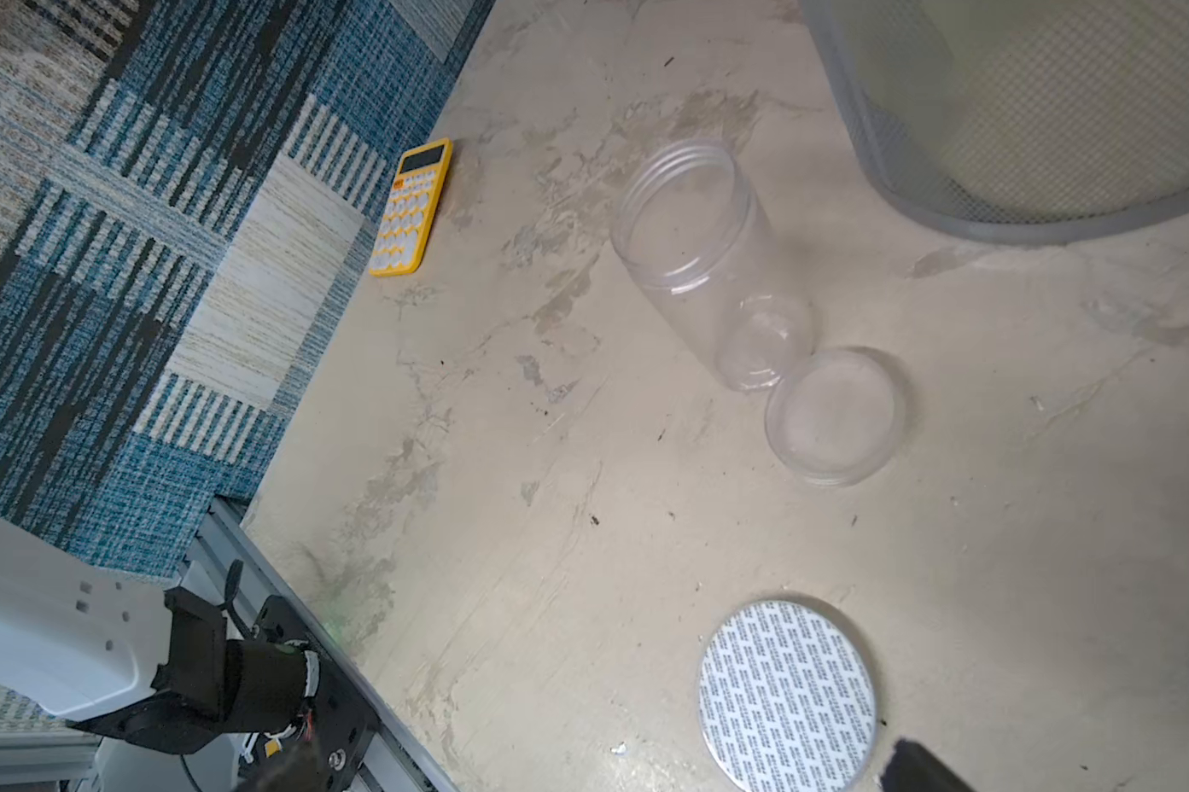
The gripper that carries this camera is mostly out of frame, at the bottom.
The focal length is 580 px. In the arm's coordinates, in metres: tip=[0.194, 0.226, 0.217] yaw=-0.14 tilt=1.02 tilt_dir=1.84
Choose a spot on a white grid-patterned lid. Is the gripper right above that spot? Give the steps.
White grid-patterned lid: pixel (788, 703)
Going straight down, the gripper lands at: (862, 759)
Gap right in the picture: about -0.029 m
Gap up in the picture: about 0.021 m
Picture right, in the arm's axes = (cos(yaw), sin(yaw)) = (cos(-0.14), sin(-0.14)) = (0.990, -0.140)
Picture up, in the arm's axes = (-sin(yaw), cos(yaw)) = (0.140, 0.990)
Move = gap right * picture right + gap up * picture up = -0.029 * (0.990, -0.140) + 0.021 * (0.140, 0.990) = (-0.026, 0.025) m
Goal = tip + move = (0.194, 0.226) + (-0.026, 0.025) = (0.168, 0.251) m
Length of the move = sqrt((-0.026)^2 + 0.025^2) = 0.036 m
Lined up (within 0.02 m)? 0.036 >= 0.02, so no
